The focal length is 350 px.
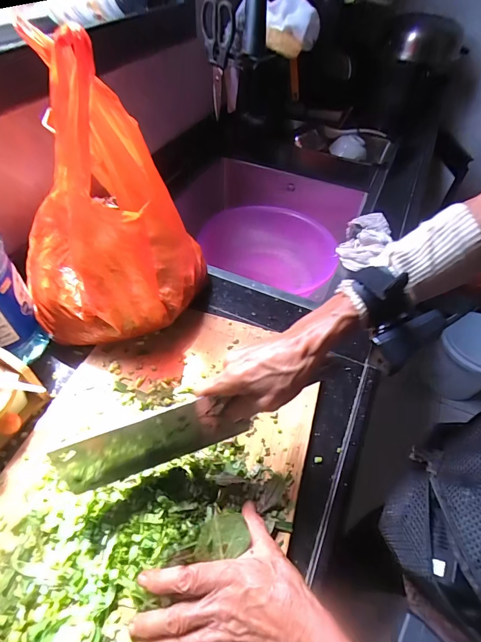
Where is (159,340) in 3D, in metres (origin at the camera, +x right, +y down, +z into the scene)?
(-0.123, 0.030, 0.528)

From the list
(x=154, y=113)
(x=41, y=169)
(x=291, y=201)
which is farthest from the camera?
(x=291, y=201)

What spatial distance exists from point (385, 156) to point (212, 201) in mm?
585

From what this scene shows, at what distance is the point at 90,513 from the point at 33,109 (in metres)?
0.52

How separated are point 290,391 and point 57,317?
34.0 cm

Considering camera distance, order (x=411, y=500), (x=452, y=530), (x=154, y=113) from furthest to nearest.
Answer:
(x=154, y=113) → (x=411, y=500) → (x=452, y=530)

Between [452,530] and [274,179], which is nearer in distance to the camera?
[452,530]

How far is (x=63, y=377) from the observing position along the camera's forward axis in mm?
501

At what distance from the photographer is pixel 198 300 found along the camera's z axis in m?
0.58

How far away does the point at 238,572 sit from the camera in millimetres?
300

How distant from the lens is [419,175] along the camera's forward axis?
1091mm

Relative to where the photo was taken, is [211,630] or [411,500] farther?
[411,500]

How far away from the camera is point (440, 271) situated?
0.30 meters

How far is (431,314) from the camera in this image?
0.31 meters

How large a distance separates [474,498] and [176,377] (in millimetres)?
351

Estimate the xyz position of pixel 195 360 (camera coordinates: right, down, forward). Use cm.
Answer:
(-6.6, 5.7, 50.8)

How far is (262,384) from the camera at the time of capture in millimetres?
301

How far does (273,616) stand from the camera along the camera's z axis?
0.28 m

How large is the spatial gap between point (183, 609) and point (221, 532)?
6.3cm

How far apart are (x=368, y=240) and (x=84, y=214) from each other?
1.738 ft

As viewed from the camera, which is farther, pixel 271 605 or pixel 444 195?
pixel 444 195

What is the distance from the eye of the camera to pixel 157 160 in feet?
3.47

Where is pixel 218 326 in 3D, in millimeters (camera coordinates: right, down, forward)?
(-34, 9, 551)
